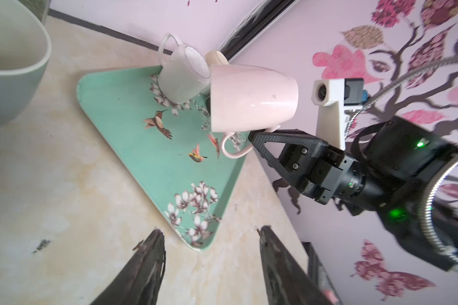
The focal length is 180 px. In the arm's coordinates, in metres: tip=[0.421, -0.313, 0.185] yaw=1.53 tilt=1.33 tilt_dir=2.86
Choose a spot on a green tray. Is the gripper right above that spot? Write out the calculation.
Green tray: pixel (121, 98)
Going straight down, the gripper lands at: (91, 281)
Error right in the image ≈ -0.056 m (as if seen from straight overhead; perspective puts the point's pixel right of the landing spot)
Error up in the image ≈ 0.226 m
Image right, in the arm's axes = (cos(yaw), sin(yaw)) = (cos(1.53), sin(1.53)) = (0.041, 0.999)
Image up, in the arm's axes = (-sin(yaw), cos(yaw)) = (-0.999, 0.041)
Move = error right × image right + error up × image up = -0.056 × (0.041, 0.999) + 0.226 × (-0.999, 0.041) = (-0.228, -0.047) m
New position = tip + move = (0.421, -0.313) + (-0.228, -0.047) = (0.193, -0.360) m
Distance to move = √((-0.228)² + (-0.047)²) = 0.233 m
Lined up (within 0.02 m)? 0.233 ≥ 0.02, so no
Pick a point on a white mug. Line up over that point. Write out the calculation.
White mug: pixel (184, 76)
Going straight down, the gripper lands at: (91, 281)
Error right in the image ≈ 0.013 m
Error up in the image ≈ 0.290 m
Image right, in the arm's axes = (cos(yaw), sin(yaw)) = (cos(1.53), sin(1.53)) = (0.041, 0.999)
Image up, in the arm's axes = (-sin(yaw), cos(yaw)) = (-0.999, 0.041)
Move = error right × image right + error up × image up = 0.013 × (0.041, 0.999) + 0.290 × (-0.999, 0.041) = (-0.289, 0.025) m
New position = tip + move = (0.421, -0.313) + (-0.289, 0.025) = (0.132, -0.288) m
Distance to move = √((-0.289)² + 0.025²) = 0.290 m
Lined up before moving (within 0.02 m)? 0.290 ≥ 0.02, so no
